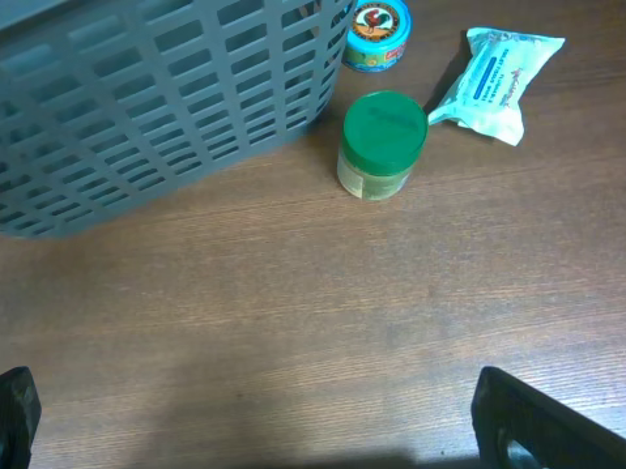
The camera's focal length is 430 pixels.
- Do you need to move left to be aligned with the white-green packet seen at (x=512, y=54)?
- nope
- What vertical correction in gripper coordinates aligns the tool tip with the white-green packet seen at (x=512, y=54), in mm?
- up: 61 mm
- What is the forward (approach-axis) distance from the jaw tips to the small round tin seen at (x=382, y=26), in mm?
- 404 mm
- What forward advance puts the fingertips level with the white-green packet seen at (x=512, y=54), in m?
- 0.365 m
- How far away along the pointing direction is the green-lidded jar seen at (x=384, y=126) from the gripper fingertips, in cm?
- 27.2 cm
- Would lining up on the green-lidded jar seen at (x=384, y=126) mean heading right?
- yep
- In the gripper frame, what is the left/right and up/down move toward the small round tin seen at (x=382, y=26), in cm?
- right: 12.3 cm and up: 8.5 cm
